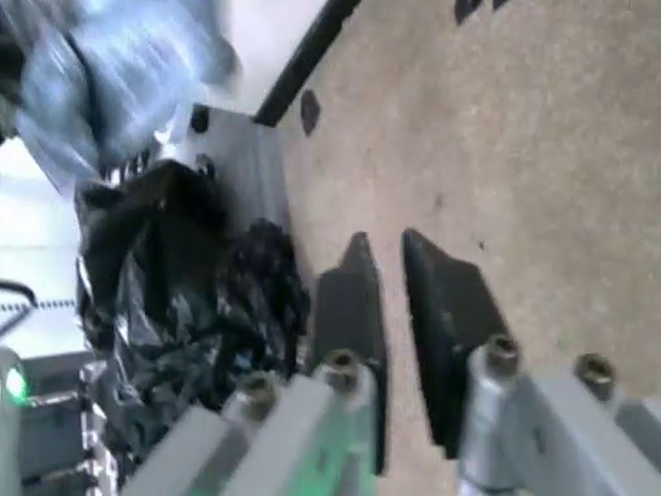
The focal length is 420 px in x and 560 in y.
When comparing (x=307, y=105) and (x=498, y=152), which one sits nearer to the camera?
(x=498, y=152)

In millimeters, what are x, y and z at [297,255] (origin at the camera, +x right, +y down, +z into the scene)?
(-68, 13, 873)

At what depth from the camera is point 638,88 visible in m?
0.397

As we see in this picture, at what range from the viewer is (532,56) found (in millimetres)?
483

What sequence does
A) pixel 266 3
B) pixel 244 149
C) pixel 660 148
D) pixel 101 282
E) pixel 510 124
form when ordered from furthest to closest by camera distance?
1. pixel 244 149
2. pixel 101 282
3. pixel 266 3
4. pixel 510 124
5. pixel 660 148

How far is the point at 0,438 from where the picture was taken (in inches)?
9.98

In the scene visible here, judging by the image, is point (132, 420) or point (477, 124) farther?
point (132, 420)

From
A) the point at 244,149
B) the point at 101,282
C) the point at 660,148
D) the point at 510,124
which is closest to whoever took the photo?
the point at 660,148

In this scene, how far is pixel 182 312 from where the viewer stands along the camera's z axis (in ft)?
2.678

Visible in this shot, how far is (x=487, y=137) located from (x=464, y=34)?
115 millimetres

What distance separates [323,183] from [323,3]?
236mm

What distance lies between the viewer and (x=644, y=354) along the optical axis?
0.386 m

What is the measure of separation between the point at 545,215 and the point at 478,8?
22.4 centimetres

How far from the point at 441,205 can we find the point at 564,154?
0.551 feet

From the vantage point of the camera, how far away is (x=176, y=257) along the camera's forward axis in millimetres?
842

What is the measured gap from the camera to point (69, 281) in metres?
1.163

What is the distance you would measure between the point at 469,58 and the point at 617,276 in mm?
272

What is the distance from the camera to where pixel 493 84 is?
0.525 meters

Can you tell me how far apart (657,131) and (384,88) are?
383 mm

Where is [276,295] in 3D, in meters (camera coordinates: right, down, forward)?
(-0.103, 0.070, 0.813)

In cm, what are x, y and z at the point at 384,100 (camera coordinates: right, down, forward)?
(8.7, -17.7, 67.8)

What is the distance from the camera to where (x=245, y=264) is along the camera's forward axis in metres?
0.827
